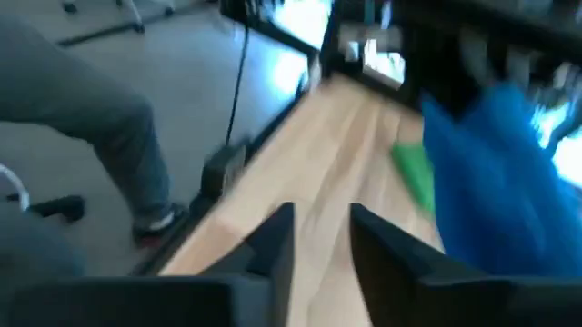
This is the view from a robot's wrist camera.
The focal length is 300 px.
Query: Checking: how far is pixel 179,43 from my camera right now? In centimetres, please.
Result: around 195 cm
Query: How far off is pixel 257,84 from whoever took this picture? In centimetres, please.
Result: around 190 cm
Query: the depth at pixel 222,81? In centimetres, please.
Result: around 181 cm
Query: Compute the depth of pixel 115,213 in camera coordinates. In centimetres, please.
Result: around 101 cm
Query: quick check: pixel 238,262 or pixel 219,44 closer to cam?
Result: pixel 238,262
Query: Camera distance of pixel 426,60? In centimetres, please.
Result: around 18 cm
